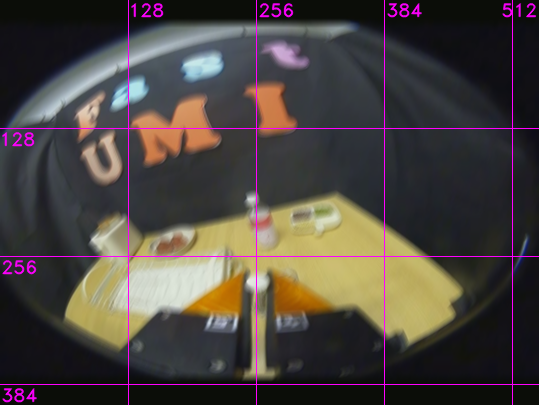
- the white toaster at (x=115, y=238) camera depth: 0.499 m
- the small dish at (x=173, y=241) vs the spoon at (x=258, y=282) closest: the spoon
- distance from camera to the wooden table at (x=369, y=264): 0.365 m
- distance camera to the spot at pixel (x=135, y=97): 0.546 m
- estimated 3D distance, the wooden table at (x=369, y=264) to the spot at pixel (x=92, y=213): 1.271 m
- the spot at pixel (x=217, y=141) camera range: 0.700 m
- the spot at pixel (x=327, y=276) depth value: 0.374 m
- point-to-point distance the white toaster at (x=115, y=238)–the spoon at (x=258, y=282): 0.670 m
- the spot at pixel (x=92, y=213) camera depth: 0.712 m
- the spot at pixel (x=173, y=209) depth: 0.783 m
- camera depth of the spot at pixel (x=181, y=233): 0.665 m
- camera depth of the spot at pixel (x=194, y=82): 0.576 m
